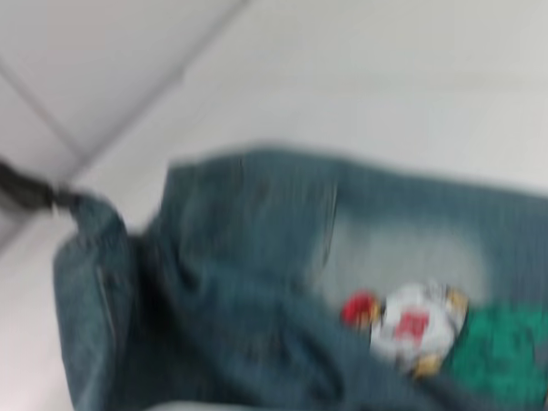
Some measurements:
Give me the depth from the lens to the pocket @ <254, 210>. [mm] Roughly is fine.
529 millimetres
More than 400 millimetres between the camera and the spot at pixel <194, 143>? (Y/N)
Y
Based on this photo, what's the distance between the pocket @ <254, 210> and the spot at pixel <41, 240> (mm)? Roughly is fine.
394 millimetres
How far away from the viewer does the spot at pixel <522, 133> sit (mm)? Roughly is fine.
413 millimetres
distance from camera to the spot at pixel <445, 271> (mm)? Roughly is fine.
356 millimetres
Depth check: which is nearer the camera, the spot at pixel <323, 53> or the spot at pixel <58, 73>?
The spot at pixel <323, 53>
